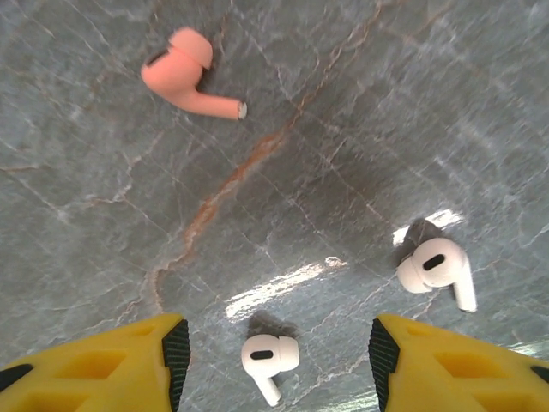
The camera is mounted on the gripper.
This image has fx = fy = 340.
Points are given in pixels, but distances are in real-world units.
Pixel <391, 390> lies at a distance from pixel <486, 309> of about 68 millimetres.
The depth at pixel <391, 390> is 78 millimetres.
Checking pixel <14, 338> against pixel <486, 309>, the farther from the camera turns out to be pixel <14, 338>.
The camera is separated from pixel <323, 334> by 132 millimetres.
The camera sees pixel <527, 101> at a depth of 102 millimetres.
From the camera, pixel <153, 299> is more distant than pixel <485, 159> by 27 millimetres.
In the real scene, pixel <14, 338> and pixel <153, 299> are separated by 71 millimetres, point to point.
Pixel <485, 159> and pixel <527, 101> are 20 millimetres apart.
